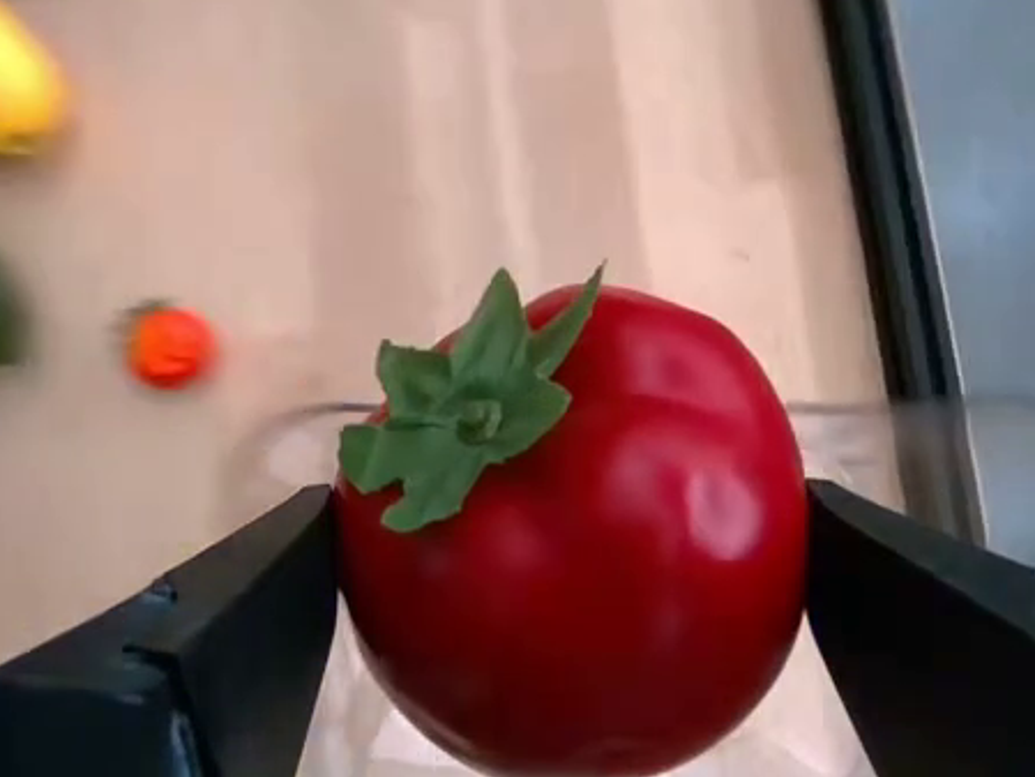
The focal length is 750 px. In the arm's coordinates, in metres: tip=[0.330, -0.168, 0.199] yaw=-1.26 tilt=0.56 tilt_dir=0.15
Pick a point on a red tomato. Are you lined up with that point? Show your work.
Red tomato: at (575, 531)
Going straight down, the gripper lands at: (558, 534)
Offset right in the picture ≈ -0.004 m
Offset up in the picture ≈ -0.001 m
Picture right, in the arm's axes = (cos(yaw), sin(yaw)) = (cos(-1.26), sin(-1.26)) = (0.306, -0.952)
Picture up, in the arm's axes = (-sin(yaw), cos(yaw)) = (0.952, 0.306)
Move = offset right * picture right + offset up * picture up = -0.004 * (0.306, -0.952) + (-0.001) * (0.952, 0.306) = (-0.002, 0.004) m
New position = tip + move = (0.330, -0.168) + (-0.002, 0.004) = (0.328, -0.164) m
Length of the move = sqrt((-0.002)^2 + 0.004^2) = 0.004 m
Lined up (within 0.02 m)? 0.004 < 0.02, so yes
